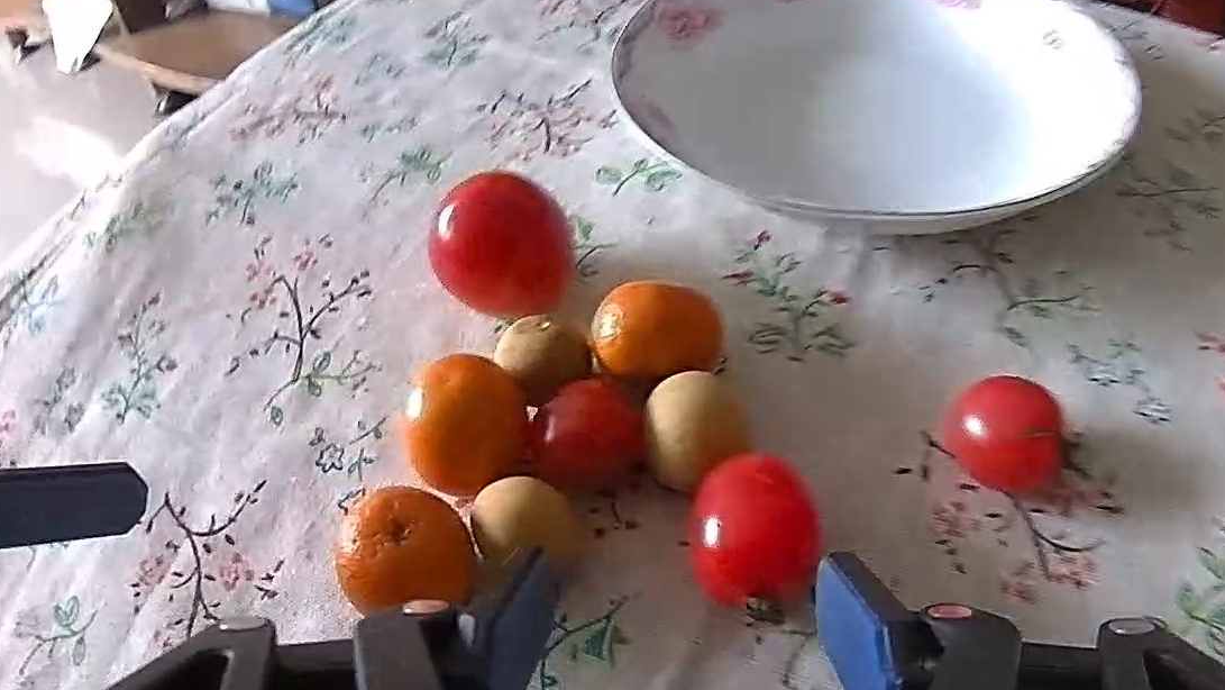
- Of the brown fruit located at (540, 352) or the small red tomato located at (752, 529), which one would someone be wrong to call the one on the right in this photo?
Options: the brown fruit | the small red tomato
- the brown fruit
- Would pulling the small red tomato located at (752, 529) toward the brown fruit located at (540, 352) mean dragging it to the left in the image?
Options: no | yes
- yes
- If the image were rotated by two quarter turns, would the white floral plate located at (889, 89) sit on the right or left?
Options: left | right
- left
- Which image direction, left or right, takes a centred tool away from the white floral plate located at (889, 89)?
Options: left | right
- left
